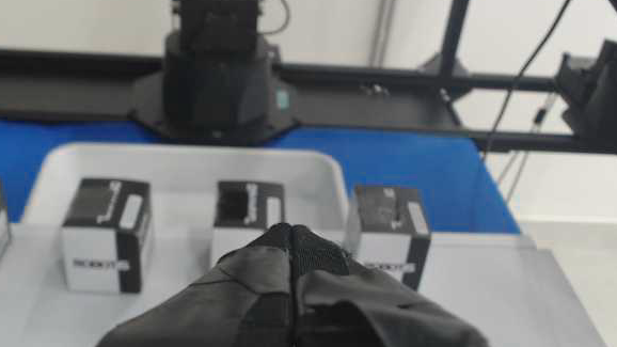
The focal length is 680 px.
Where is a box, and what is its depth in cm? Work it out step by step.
Position in the image: (107, 239)
Edges: (106, 178), (106, 292)
Apparent size = 292 - 178 = 114 px
Actual size ≈ 7.7 cm
Depth = focal length * actual size / apparent size = 680 * 7.7 / 114 = 45.9 cm
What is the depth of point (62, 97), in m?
0.806
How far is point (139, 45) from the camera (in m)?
1.593
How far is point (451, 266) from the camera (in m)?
0.515
